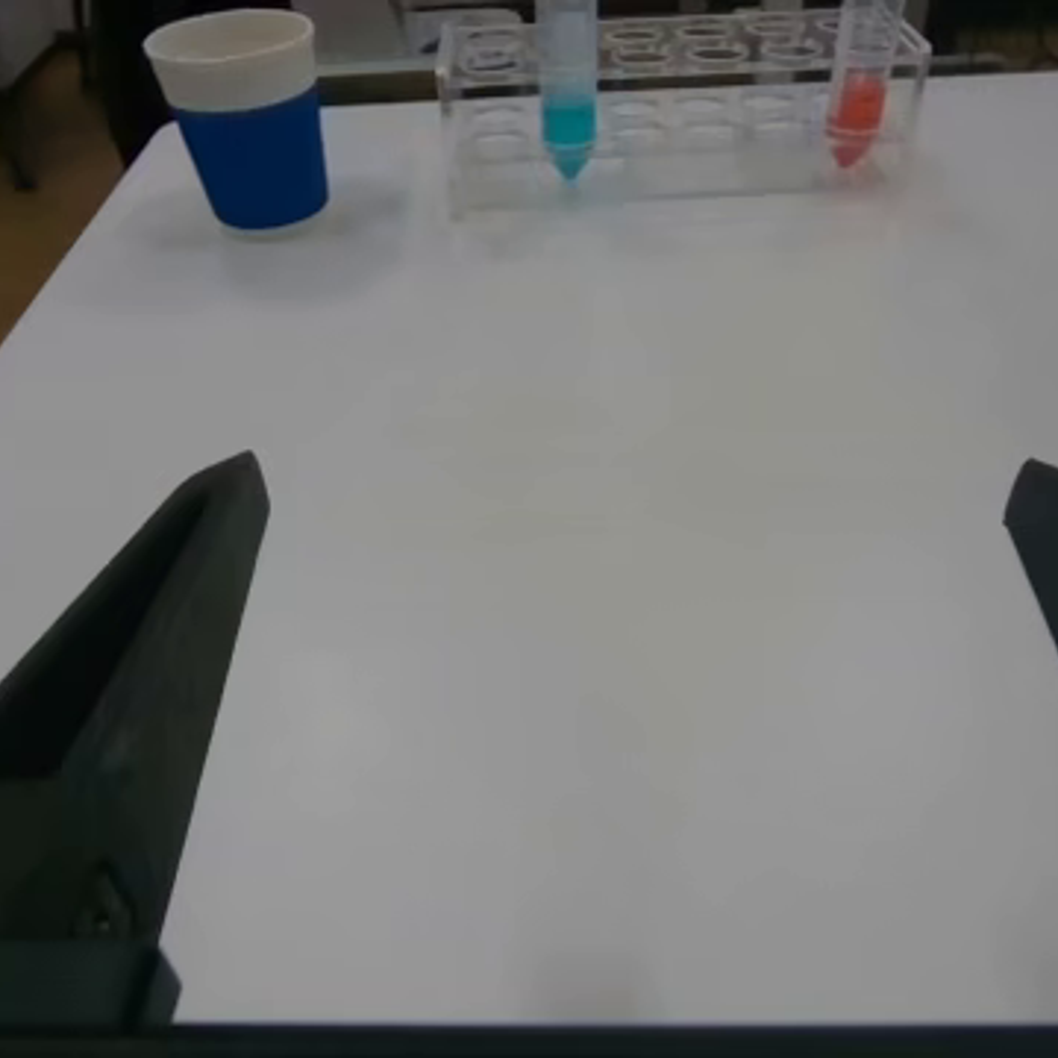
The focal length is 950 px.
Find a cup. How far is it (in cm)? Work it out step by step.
Location: (236, 60)
Opposite edges: (181, 127), (319, 115)
Size in pixels = sqrt((319 - 181)**2 + (127 - 115)**2) = 139 px
True size ~ 6.3 cm
Distance = focal length * true size / size in pixels = 950 * 6.3 / 139 = 43.1 cm
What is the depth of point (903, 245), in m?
0.46
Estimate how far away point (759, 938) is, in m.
0.22
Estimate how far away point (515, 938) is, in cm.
22.5
